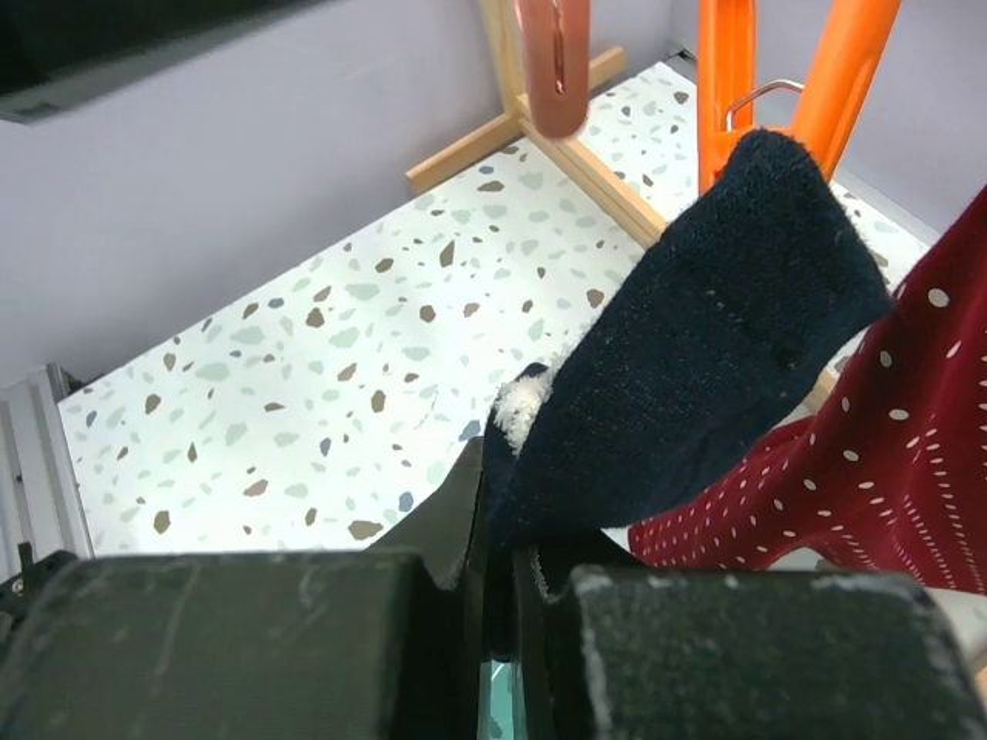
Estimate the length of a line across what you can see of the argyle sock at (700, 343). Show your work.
Actual span ≈ 5.9 cm
Edge pixels: (503, 548), (837, 202)
Span in the image = √((837 − 503)² + (548 − 202)²) = 481 px
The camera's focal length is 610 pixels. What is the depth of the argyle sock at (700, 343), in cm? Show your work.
Distance = focal length × actual span ÷ span in the image = 610 × 5.9 ÷ 481 = 7.5 cm
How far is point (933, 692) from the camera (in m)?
0.03
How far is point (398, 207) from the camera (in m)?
0.65
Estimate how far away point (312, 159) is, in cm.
56.8
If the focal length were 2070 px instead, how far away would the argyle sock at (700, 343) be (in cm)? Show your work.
Distance = focal length × actual span ÷ span in the image = 2070 × 5.9 ÷ 481 = 25.4 cm
